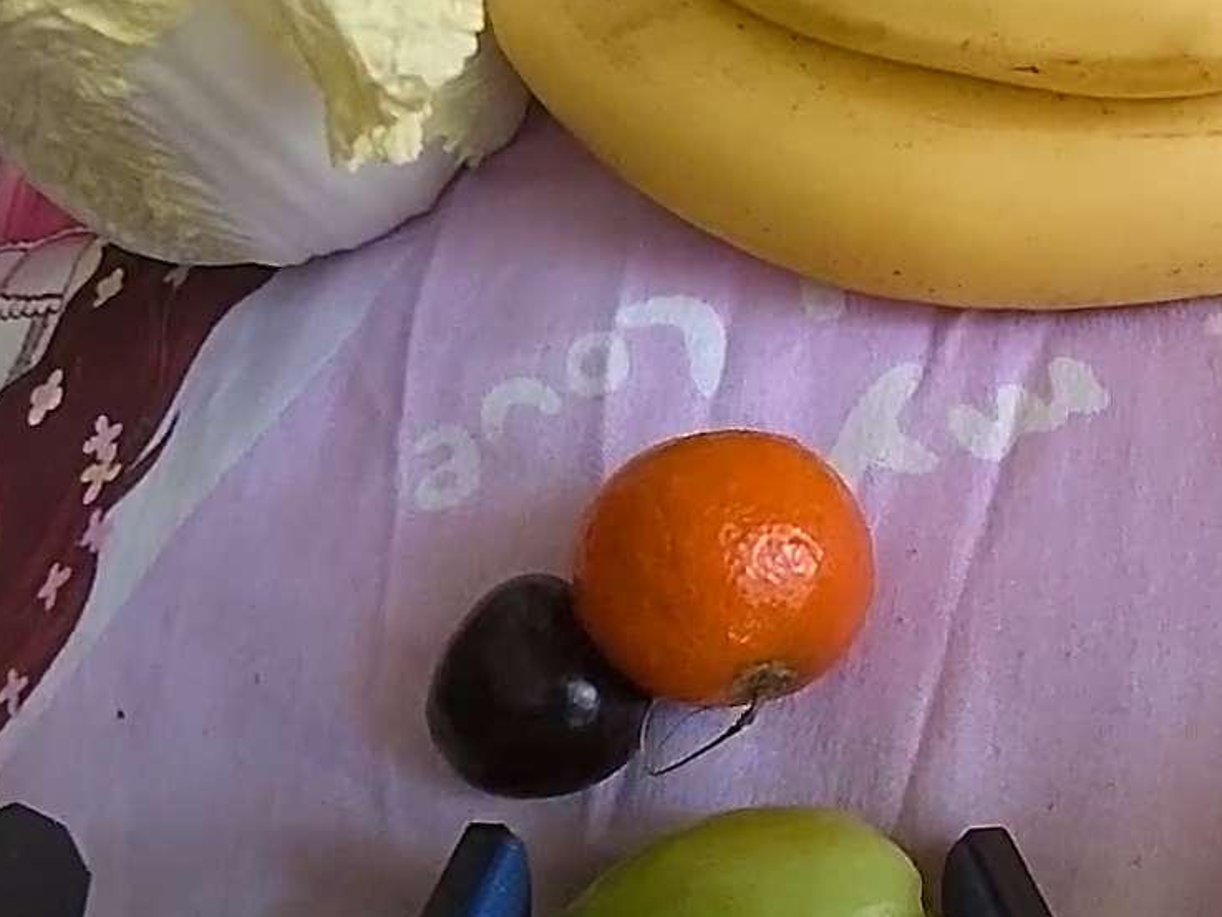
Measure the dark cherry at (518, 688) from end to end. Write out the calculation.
Actual size ≈ 2.7 cm
Opposite edges: (468, 616), (586, 786)
Size in pixels = sqrt((586 - 468)^2 + (786 - 616)^2) = 207 px
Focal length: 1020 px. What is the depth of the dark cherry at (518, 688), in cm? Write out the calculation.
Distance from the camera = focal length * actual size / size in pixels = 1020 * 2.7 / 207 = 13.3 cm
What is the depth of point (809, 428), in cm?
15.0
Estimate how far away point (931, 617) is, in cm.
13.6
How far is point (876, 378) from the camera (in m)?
0.150
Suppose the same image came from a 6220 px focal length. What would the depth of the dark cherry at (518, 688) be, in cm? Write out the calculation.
Distance from the camera = focal length * actual size / size in pixels = 6220 * 2.7 / 207 = 81.1 cm
